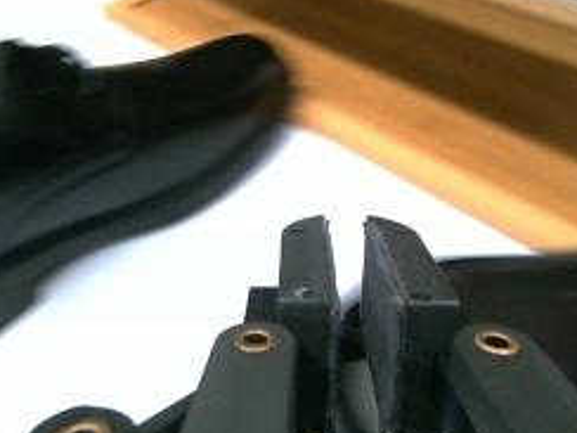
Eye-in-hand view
real distance the point at 469,95 to the point at 251,268	18.6 cm
sensor-to-point at 393,356 distance	7.5 cm
distant one of the point at 60,306, the point at 441,131	the point at 441,131
the point at 516,292 to the point at 145,211 straight line	17.8 cm
the point at 516,292 depth value	20.6 cm
camera range to the point at 469,95	33.1 cm
